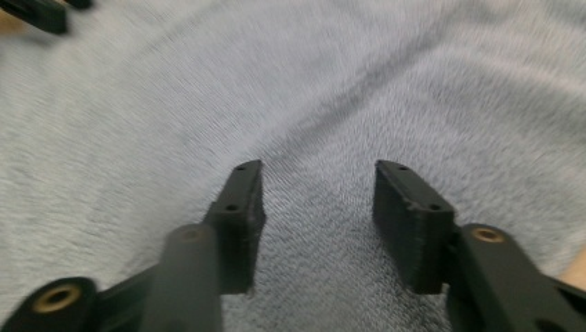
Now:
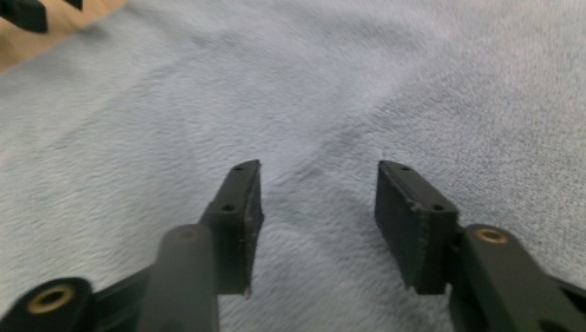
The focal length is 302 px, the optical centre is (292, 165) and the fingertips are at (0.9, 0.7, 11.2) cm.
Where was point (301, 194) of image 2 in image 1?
[302, 194]
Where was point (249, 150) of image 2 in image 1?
[244, 148]
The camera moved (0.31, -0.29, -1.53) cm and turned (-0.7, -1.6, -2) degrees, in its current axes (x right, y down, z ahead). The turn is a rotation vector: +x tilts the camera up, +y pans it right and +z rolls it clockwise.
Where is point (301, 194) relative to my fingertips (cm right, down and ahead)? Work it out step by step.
In image 1: (302, 194)
Lens distortion: small
Without the rotation = (302, 194) rotated by (0.7, 1.6, 2) degrees = (309, 191)
Shift in x = 309 - 301 = 8 px, too small to triangulate
Depth ≈ 14.4 cm
Right of the camera = (x - centre x) · depth / focal length = (301 - 292) · 14.4 / 302 = 0.4 cm
Down from the camera = (y - centre y) · depth / focal length = (194 - 165) · 14.4 / 302 = 1.4 cm
Offset = (right, down, depth) - fingertips = (0.4, 1.4, 14.4) - (0.9, 0.7, 11.2) = (-0.5, 0.7, 3.2) cm
Between the fingers? no
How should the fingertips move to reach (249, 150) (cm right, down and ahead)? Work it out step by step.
In image 1: (244, 148)
Lens distortion: small
Without the rotation = (244, 148) rotated by (0.7, 1.6, 2) degrees = (253, 143)
Shift in y = 143 - 150 = -7 px, too small to triangulate
Depth ≈ 16.3 cm
Right of the camera = (x - centre x) · depth / focal length = (249 - 292) · 16.3 / 302 = -2.3 cm
Down from the camera = (y - centre y) · depth / focal length = (150 - 165) · 16.3 / 302 = -0.8 cm
Offset = (right, down, depth) - fingertips = (-2.3, -0.8, 16.3) - (0.9, 0.7, 11.2) = (-3.2, -1.5, 5.1) cm
Between the fingers? no
